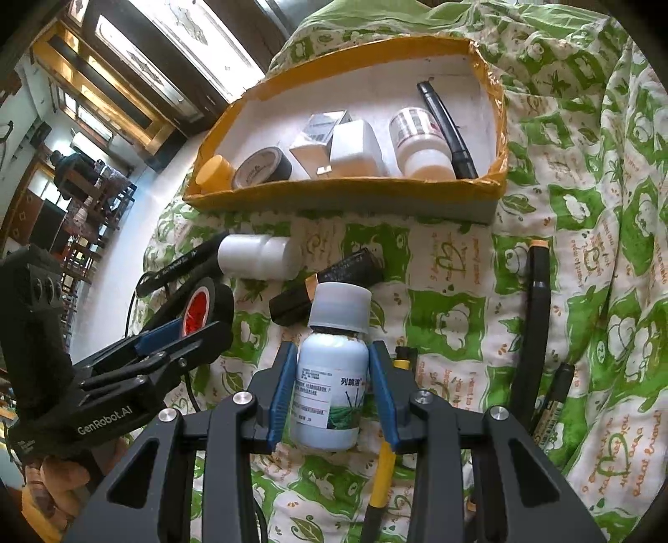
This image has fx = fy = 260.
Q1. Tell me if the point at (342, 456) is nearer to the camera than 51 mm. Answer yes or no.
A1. No.

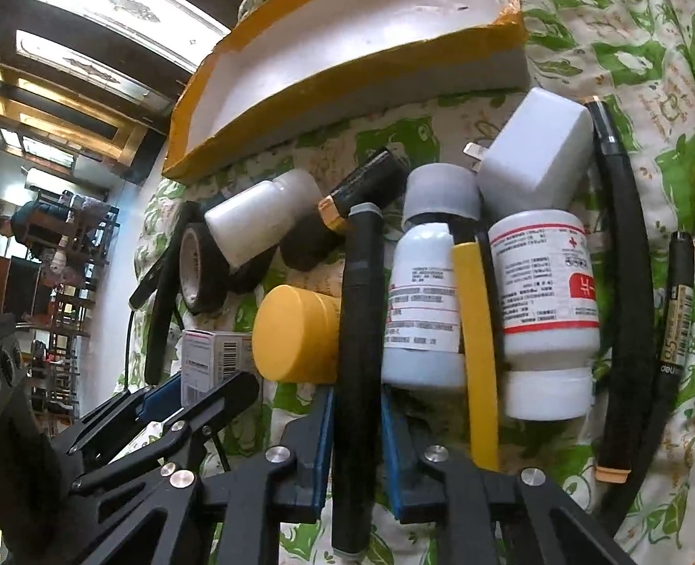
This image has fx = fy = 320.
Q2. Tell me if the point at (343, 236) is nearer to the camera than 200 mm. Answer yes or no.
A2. Yes.

